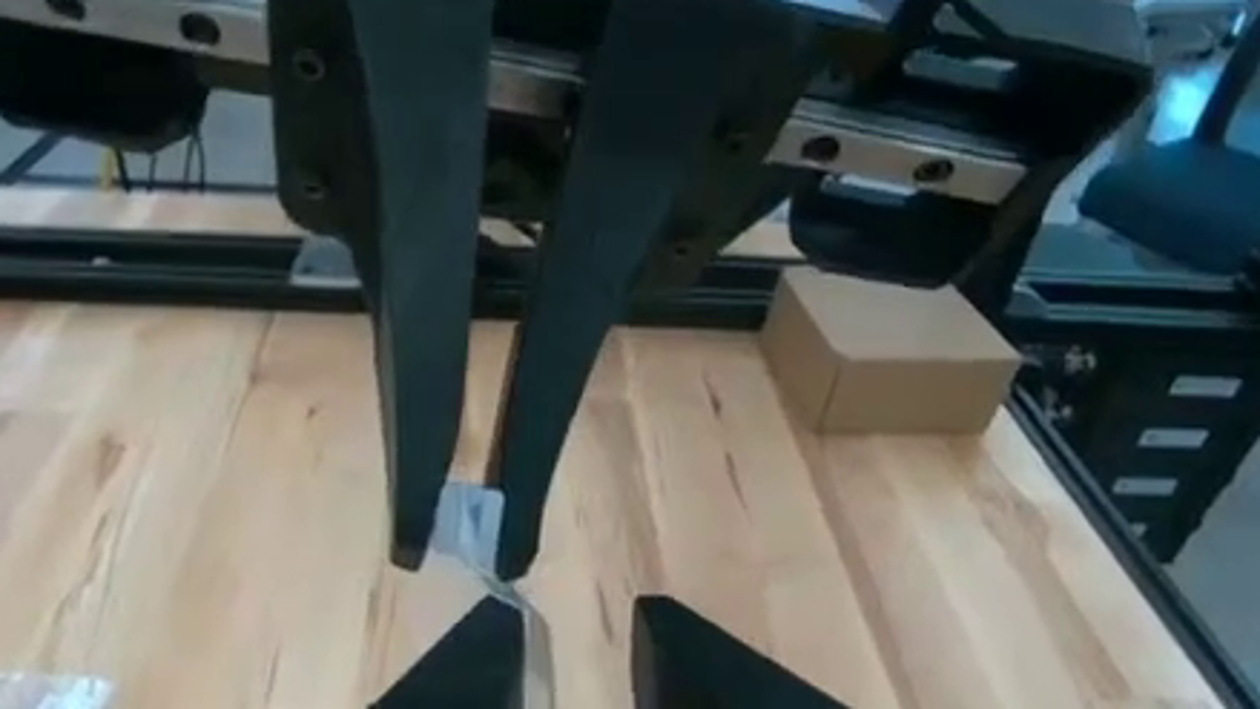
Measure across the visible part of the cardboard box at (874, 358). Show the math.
Actual size: about 14.1 cm
Edges: (762, 341), (1012, 380)
Size in pixels = sqrt((1012 - 762)^2 + (380 - 341)^2) = 253 px
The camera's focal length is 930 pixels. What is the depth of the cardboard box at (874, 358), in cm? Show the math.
Distance from the camera = focal length * actual size / size in pixels = 930 * 14.1 / 253 = 51.8 cm
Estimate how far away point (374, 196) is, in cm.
12.3
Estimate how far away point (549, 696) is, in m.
0.377
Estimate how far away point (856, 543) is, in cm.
45.7
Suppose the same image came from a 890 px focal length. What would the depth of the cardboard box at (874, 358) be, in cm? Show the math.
Distance from the camera = focal length * actual size / size in pixels = 890 * 14.1 / 253 = 49.6 cm
